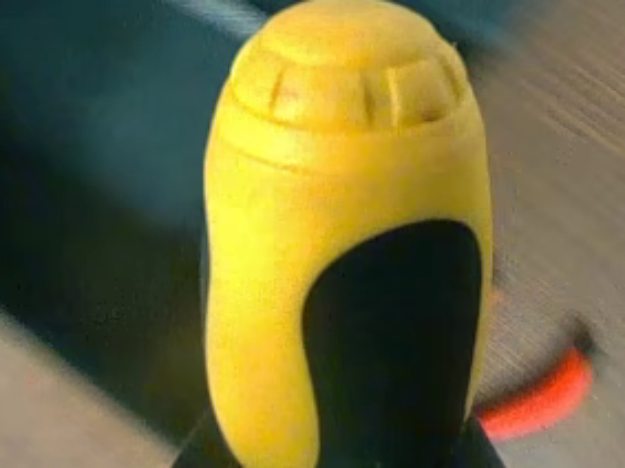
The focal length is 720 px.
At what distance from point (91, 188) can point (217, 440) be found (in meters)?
0.272

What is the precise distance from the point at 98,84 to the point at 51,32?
0.034 m

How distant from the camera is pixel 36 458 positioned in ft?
1.098

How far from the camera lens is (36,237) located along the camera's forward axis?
33.4 cm

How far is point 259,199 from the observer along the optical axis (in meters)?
0.070

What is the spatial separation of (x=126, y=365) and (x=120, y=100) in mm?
122

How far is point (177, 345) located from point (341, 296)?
27.6 centimetres

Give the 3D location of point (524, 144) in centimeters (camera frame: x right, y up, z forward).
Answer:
(10.1, 4.3, 33.4)

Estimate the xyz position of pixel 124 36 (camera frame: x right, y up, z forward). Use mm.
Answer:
(-88, 93, 333)

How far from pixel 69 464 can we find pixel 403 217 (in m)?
0.309

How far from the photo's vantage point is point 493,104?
33.5cm

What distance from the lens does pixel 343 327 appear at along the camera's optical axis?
70 mm

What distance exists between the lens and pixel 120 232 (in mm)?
334

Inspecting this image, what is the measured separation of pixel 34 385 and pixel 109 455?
4.7 cm

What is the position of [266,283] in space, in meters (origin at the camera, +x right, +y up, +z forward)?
(-0.004, -0.005, 0.071)

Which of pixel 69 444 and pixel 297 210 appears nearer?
pixel 297 210

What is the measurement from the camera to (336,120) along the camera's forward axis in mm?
68

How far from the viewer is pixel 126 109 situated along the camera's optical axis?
333 millimetres

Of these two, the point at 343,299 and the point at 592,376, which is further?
the point at 592,376

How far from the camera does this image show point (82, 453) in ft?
1.098

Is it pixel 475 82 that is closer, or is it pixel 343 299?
pixel 343 299
